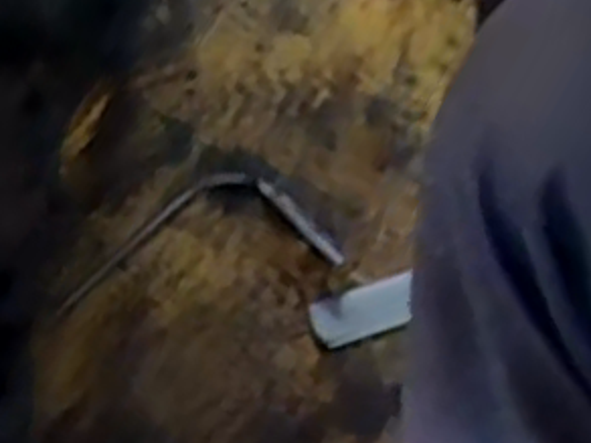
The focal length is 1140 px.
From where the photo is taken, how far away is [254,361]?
83.1 centimetres

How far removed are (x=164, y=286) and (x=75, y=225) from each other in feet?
0.269

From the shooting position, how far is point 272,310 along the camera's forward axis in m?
0.857

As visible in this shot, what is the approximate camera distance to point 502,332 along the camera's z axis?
468 millimetres

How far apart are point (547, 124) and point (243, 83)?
57.4 centimetres

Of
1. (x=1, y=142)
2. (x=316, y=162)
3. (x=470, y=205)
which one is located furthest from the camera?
(x=316, y=162)

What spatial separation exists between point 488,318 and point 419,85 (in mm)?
510

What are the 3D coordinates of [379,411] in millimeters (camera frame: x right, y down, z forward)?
(61, 139, 838)

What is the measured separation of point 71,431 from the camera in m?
0.791

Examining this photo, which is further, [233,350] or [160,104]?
[160,104]

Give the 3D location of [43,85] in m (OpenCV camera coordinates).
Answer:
(-0.202, -0.109, 0.905)

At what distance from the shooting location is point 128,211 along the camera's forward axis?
34.66 inches

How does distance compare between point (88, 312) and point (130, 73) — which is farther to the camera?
point (130, 73)

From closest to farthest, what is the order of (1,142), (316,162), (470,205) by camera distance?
(470,205) → (1,142) → (316,162)

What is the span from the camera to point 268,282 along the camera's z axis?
0.865 m

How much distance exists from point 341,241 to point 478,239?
44.7cm

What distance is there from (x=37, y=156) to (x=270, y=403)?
257mm

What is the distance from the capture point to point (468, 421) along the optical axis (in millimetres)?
598

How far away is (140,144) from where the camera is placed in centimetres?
91.8

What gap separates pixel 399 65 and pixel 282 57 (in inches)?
3.88

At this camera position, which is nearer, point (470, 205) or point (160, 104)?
point (470, 205)

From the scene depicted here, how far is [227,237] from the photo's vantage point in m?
0.879

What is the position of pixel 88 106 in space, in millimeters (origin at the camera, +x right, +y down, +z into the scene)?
(-163, -91, 890)
